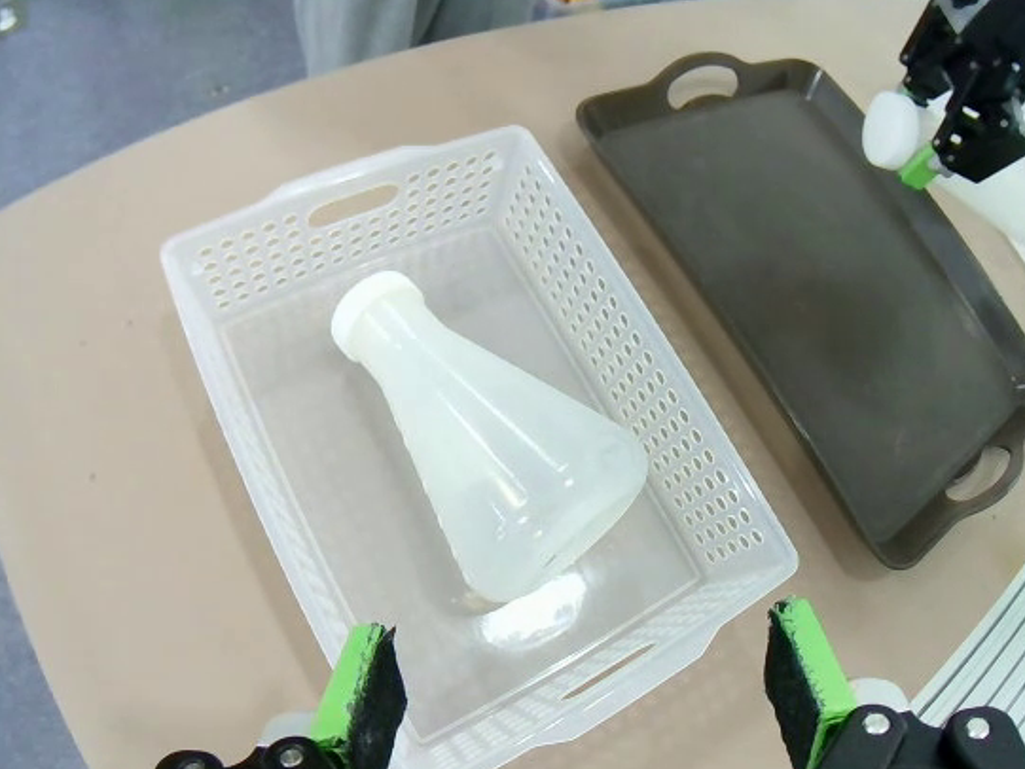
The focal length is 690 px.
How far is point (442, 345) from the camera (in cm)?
33.1
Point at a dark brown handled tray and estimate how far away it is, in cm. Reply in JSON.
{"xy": [845, 286], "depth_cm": 48.4}
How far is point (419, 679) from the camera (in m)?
0.333
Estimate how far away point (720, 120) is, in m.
0.513
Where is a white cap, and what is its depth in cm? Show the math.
Pixel: (377, 286)
Endpoints: (333, 342), (405, 277)
Span in pixels = √((405 - 333)² + (342 - 277)²) = 97 px
Actual span ≈ 5.0 cm
Distance from the camera = focal length · actual span / span in pixels = 690 · 5.0 / 97 = 35.6 cm
